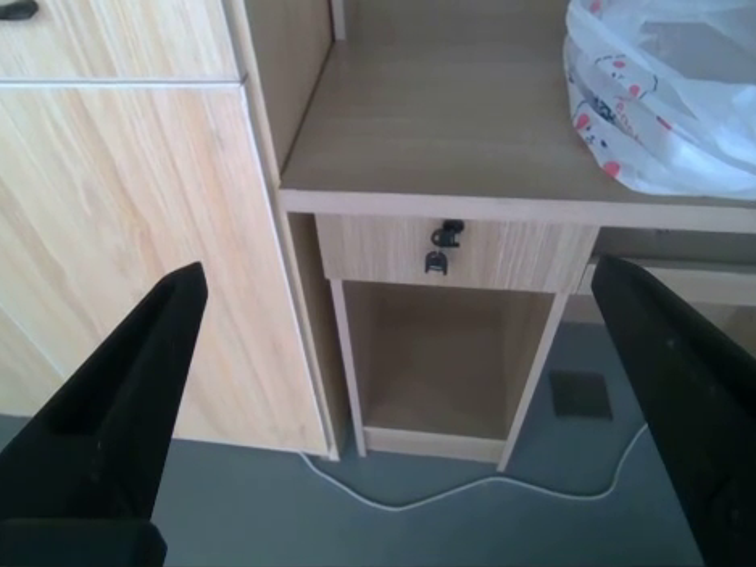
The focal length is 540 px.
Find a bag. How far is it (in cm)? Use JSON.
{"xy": [722, 110], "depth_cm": 40.1}
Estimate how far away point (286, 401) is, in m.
0.835
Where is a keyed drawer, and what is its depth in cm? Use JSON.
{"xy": [515, 255], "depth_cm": 56.3}
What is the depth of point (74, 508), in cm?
7.6
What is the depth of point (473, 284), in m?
0.607
